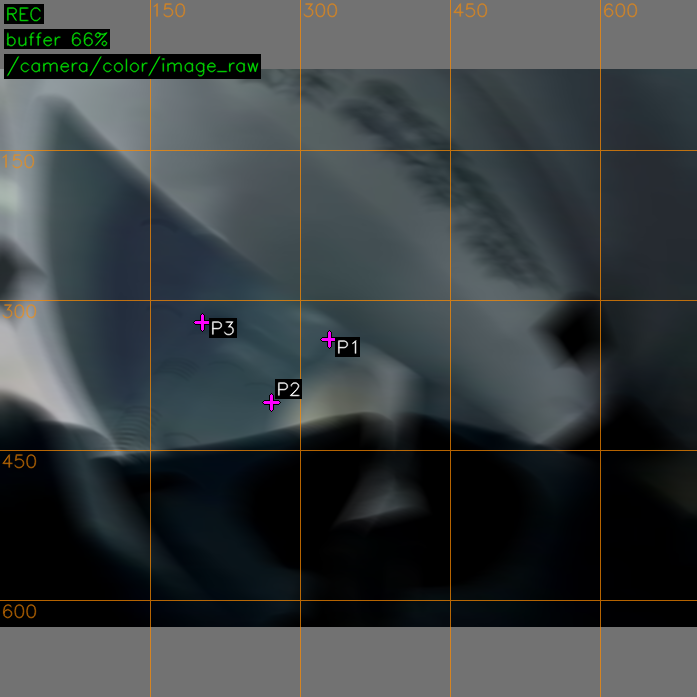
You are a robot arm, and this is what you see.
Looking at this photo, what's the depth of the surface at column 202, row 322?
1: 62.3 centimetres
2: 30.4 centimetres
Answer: 2: 30.4 centimetres
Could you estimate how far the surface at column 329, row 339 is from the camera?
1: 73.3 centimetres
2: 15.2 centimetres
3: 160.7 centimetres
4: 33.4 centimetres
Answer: 4: 33.4 centimetres
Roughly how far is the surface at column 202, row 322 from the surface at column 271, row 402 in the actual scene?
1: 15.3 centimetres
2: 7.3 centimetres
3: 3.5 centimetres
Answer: 1: 15.3 centimetres
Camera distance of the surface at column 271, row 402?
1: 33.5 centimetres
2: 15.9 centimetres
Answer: 1: 33.5 centimetres
